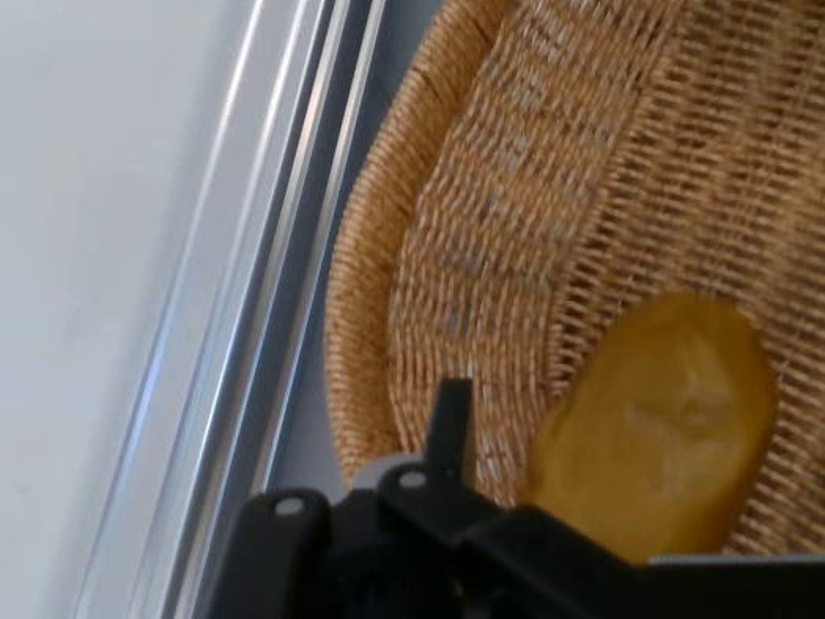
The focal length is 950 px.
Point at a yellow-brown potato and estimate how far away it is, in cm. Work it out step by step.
Pixel: (669, 407)
Opposite edges: (576, 378), (755, 474)
Size in the image = √((755 - 576)² + (474 - 378)²) = 203 px
True size ≈ 5.5 cm
Depth = focal length · true size / size in the image = 950 · 5.5 / 203 = 25.7 cm
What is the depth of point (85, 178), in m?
0.461
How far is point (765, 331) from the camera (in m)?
0.297
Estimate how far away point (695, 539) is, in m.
0.246
